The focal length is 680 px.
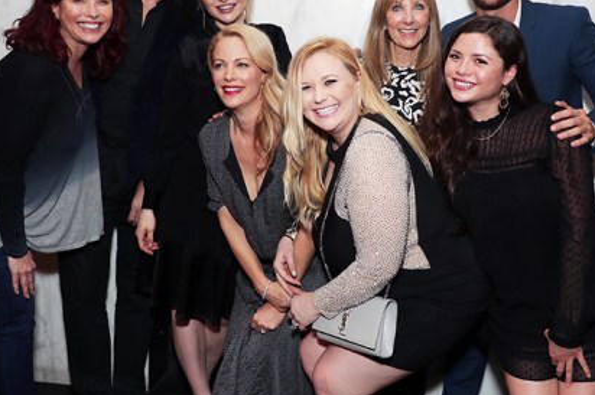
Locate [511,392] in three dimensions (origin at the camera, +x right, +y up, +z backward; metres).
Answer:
(0.71, -0.64, -2.28)

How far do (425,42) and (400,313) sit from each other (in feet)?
3.37

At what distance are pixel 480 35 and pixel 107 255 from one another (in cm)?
176

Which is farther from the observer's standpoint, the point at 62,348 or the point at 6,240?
the point at 62,348

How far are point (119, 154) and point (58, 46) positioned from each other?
558mm

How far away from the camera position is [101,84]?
8.61 ft

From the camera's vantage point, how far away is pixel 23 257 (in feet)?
7.75

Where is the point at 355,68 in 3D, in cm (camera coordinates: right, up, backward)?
(19, 41, -212)

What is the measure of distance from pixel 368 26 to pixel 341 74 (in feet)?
2.10

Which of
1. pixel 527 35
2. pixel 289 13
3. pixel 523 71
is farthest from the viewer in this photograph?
pixel 289 13

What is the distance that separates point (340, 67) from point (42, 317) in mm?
2096

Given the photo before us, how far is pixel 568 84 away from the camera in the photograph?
2.54 m

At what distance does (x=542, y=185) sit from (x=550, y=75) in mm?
649

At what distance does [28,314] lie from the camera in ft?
8.15

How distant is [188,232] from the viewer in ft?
8.40

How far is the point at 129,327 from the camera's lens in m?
2.95

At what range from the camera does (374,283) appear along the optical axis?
208 cm

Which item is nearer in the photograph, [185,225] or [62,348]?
[185,225]

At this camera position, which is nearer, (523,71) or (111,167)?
(523,71)

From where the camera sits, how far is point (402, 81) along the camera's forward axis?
8.09 ft

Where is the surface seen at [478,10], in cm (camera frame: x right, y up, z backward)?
(69, 72, -255)

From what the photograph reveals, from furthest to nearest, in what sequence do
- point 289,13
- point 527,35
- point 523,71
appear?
1. point 289,13
2. point 527,35
3. point 523,71

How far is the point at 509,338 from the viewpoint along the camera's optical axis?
2.23m
